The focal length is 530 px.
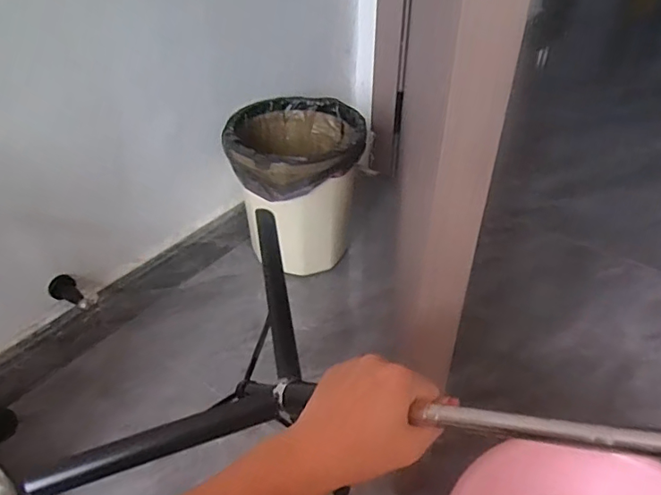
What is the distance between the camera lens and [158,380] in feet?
3.165

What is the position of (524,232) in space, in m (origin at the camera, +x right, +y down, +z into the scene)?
(0.466, -0.034, 1.265)

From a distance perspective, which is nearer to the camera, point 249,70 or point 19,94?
point 19,94

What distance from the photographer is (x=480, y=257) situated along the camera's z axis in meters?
1.158

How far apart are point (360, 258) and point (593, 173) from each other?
709mm

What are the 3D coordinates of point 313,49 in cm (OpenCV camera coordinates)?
(-3.8, -46.7, 130.2)

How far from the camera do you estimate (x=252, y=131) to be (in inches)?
45.80

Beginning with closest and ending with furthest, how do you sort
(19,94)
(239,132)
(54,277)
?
1. (19,94)
2. (54,277)
3. (239,132)

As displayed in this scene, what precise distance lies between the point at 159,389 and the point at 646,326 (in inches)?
38.41

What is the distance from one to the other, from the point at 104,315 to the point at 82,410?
177 mm

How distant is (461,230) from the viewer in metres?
0.463

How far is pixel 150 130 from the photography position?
98.4 cm

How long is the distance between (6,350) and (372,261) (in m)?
1.006

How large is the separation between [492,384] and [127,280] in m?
0.702

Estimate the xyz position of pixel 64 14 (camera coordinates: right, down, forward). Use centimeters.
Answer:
(-37.1, -32.5, 78.8)

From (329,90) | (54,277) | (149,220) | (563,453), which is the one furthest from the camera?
(329,90)

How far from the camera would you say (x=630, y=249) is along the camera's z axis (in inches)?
48.95

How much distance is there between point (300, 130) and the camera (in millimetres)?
1184

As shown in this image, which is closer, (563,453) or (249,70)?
(563,453)

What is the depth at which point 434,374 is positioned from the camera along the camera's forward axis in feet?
1.845

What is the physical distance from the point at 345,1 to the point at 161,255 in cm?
74.7

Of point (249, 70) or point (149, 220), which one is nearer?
point (149, 220)

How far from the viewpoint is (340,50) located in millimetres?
1358
